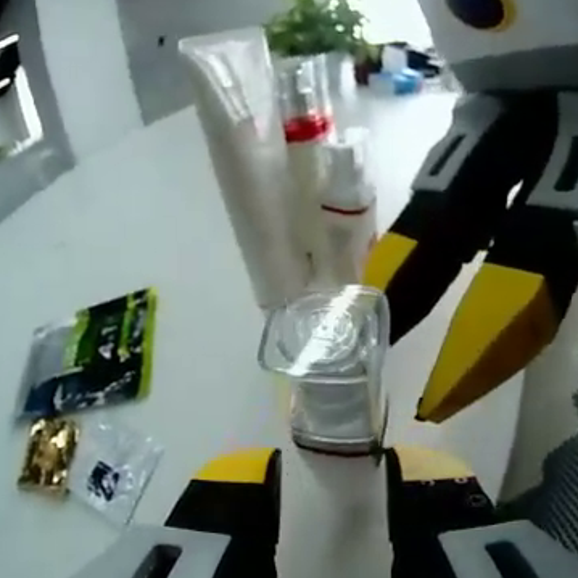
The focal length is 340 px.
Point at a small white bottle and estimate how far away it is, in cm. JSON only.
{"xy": [346, 197], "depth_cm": 17.8}
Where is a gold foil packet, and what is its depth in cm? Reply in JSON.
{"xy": [53, 437], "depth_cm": 18.1}
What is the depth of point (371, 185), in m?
0.18
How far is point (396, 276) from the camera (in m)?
0.11
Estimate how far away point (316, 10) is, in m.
0.74
